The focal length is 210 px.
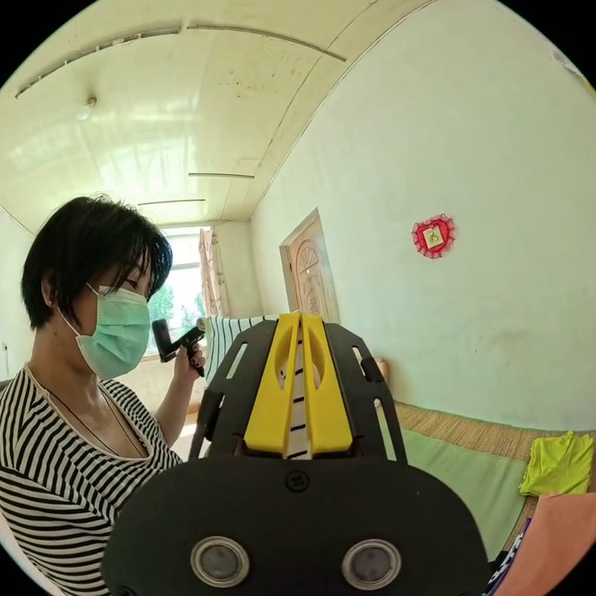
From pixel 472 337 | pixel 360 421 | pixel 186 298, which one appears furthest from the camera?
pixel 186 298

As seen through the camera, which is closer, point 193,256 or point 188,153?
point 188,153

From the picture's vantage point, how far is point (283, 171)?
2.440m

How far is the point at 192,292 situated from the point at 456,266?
356.0 cm

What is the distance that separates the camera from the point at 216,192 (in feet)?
8.897

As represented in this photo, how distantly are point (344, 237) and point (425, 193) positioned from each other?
74.8 centimetres

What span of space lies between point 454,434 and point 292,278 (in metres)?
2.347

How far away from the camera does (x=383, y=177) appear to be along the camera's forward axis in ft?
4.042

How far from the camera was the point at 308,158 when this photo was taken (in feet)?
6.372

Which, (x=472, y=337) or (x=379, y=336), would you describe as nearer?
(x=472, y=337)

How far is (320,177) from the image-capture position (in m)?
1.823

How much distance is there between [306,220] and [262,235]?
4.278ft

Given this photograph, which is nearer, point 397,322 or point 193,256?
point 397,322

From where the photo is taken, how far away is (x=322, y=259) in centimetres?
207.7

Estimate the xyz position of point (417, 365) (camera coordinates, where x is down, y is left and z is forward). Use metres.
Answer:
(0.408, -0.748, 1.136)

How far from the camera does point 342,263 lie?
5.607ft

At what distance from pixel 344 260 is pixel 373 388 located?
1.687 meters

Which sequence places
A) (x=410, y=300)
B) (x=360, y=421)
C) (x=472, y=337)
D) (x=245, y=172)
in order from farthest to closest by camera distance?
(x=245, y=172), (x=410, y=300), (x=472, y=337), (x=360, y=421)

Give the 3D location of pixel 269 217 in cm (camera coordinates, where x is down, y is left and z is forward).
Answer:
(-118.2, 40.9, 295.3)

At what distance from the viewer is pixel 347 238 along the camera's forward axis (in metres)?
1.624

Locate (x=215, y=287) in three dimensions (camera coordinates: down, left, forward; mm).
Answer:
(-180, 1350, 3271)

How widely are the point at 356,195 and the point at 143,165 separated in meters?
2.341

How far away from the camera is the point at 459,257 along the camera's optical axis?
883 millimetres
